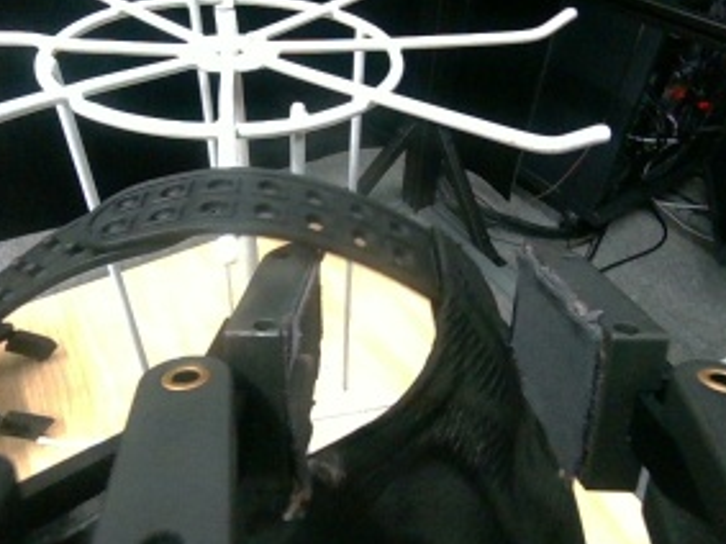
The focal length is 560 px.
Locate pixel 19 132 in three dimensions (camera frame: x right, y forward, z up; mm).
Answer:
(-694, 1112, 283)

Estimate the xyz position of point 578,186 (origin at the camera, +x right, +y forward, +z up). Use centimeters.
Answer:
(64.3, 165.7, 25.7)

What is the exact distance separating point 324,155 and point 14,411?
134.5 centimetres

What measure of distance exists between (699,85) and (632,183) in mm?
355

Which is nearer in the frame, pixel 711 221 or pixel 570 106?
pixel 570 106

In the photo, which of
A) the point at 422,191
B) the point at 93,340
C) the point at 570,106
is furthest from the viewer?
the point at 422,191

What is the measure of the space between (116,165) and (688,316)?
152.3cm

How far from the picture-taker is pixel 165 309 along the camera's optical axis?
0.63 metres

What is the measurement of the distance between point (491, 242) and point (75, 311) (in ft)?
4.06

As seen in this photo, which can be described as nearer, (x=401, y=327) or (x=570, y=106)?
(x=401, y=327)

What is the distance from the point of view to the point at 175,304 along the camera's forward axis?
2.070 ft

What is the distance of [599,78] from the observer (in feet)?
4.71

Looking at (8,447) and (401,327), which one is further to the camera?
(401,327)

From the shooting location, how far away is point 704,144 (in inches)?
71.79

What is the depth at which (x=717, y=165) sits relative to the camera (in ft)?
5.78

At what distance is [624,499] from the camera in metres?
0.48

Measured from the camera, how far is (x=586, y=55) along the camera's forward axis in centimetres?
143.7

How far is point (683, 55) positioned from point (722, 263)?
2.084 ft

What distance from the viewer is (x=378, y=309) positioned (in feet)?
2.10

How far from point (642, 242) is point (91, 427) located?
5.529 feet

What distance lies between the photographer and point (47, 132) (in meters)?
1.14

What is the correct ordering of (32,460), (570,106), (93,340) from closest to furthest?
1. (32,460)
2. (93,340)
3. (570,106)

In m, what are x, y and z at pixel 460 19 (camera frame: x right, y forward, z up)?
(0.240, 1.358, 0.623)
